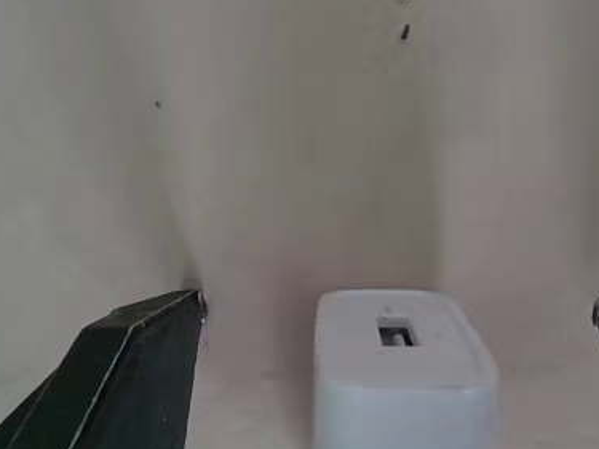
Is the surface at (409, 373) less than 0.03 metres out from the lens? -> no
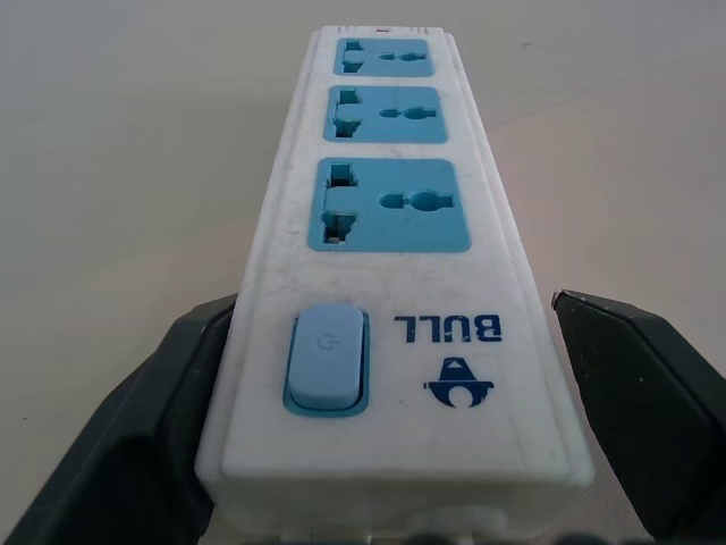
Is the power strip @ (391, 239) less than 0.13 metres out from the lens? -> yes
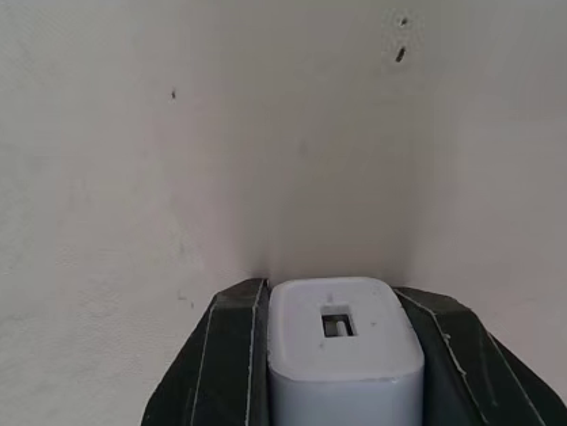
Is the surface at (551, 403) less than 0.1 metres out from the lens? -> yes
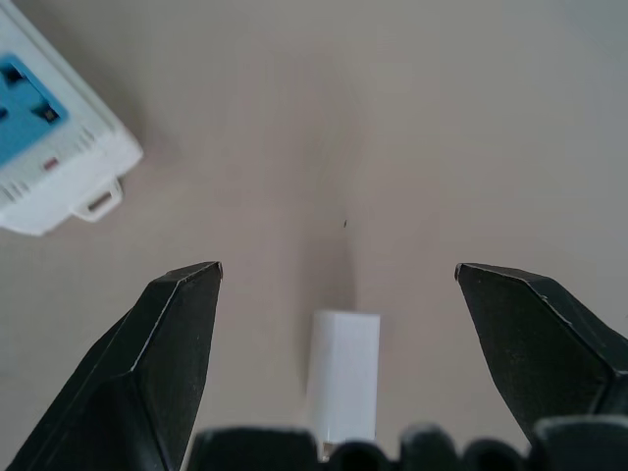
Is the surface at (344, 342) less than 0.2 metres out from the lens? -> yes
